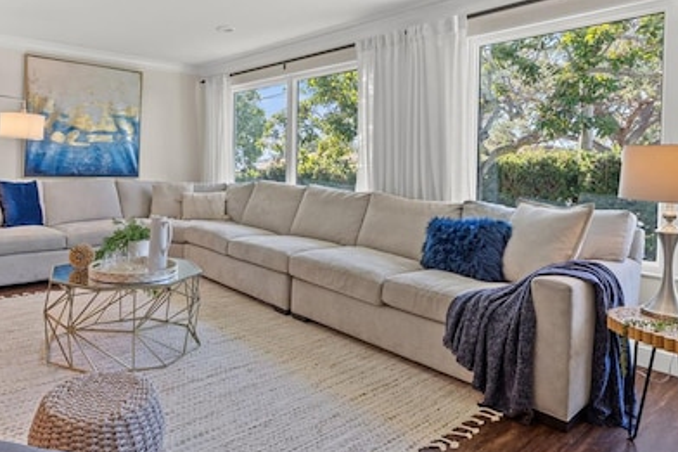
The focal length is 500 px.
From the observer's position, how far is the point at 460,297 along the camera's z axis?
8.90 ft

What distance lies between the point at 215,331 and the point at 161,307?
26.2 inches

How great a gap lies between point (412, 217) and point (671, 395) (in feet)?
5.55

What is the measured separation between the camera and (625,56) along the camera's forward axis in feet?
11.1

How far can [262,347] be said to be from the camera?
3078mm

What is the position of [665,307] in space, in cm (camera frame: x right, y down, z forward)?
(137, 33, 244)

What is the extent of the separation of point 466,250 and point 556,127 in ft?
3.97

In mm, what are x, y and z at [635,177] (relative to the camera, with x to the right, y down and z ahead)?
(1251, -223, 2377)

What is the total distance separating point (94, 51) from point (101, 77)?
0.96 ft

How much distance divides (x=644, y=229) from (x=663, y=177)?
1164 mm

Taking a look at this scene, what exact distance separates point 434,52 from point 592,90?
1.10 metres

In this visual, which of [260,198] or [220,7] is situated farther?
[260,198]

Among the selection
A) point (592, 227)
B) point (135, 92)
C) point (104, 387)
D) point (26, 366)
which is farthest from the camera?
point (135, 92)

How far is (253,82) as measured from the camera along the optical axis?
573 centimetres

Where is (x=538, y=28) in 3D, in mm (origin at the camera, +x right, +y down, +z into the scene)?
(1350, -1376, 3612)

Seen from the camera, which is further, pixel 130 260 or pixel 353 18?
pixel 353 18

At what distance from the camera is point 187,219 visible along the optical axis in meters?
5.20

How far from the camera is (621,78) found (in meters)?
3.40

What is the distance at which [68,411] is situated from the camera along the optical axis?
1438 mm

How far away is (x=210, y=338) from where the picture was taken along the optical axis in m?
3.13

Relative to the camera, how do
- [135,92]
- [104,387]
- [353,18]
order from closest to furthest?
[104,387], [353,18], [135,92]

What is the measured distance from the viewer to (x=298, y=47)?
507 cm

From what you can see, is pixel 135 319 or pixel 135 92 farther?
pixel 135 92
